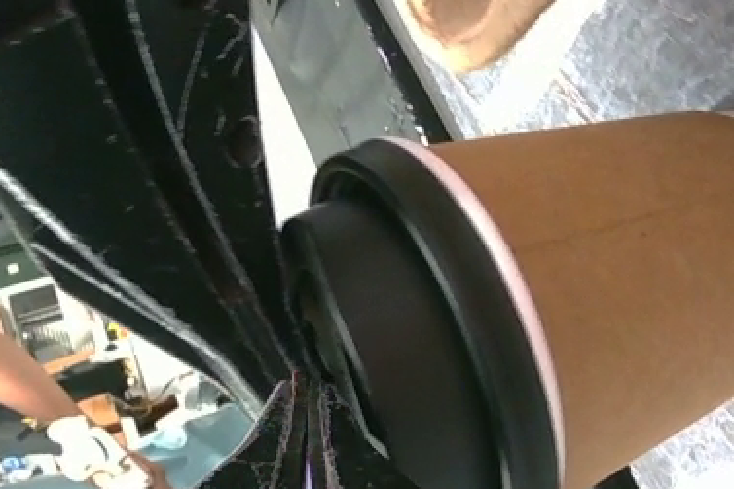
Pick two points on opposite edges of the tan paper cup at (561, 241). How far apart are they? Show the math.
Real size: about 6.6 cm
Opposite edges: (494, 139), (684, 427)
Apparent size = sqrt((684 - 494)^2 + (427 - 139)^2) = 345 px
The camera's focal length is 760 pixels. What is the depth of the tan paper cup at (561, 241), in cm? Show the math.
Depth = focal length * real size / apparent size = 760 * 6.6 / 345 = 14.5 cm
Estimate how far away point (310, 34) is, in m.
0.40
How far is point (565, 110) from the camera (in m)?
0.24
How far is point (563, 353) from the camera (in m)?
0.12
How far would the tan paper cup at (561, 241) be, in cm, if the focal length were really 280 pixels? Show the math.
Depth = focal length * real size / apparent size = 280 * 6.6 / 345 = 5.4 cm
